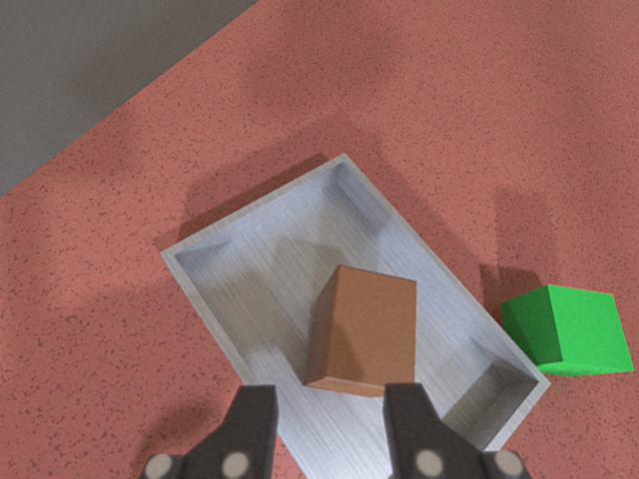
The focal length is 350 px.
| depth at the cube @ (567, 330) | 7 in |
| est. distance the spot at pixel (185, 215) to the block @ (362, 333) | 5 in |
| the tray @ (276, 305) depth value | 7 in |
